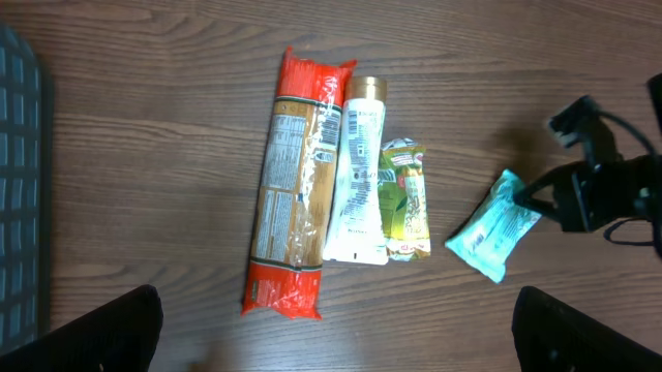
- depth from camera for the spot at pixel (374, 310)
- 42.1 cm
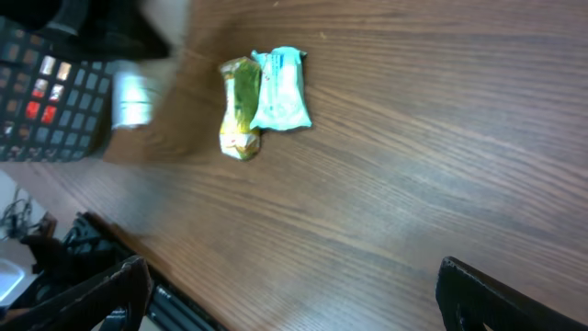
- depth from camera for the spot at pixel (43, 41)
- 42.9 cm
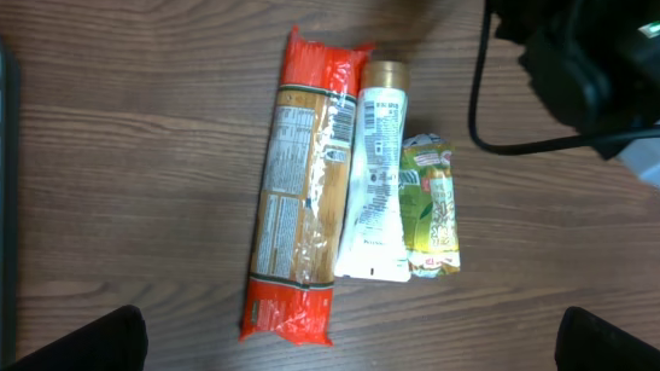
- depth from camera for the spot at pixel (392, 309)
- 41.6 cm
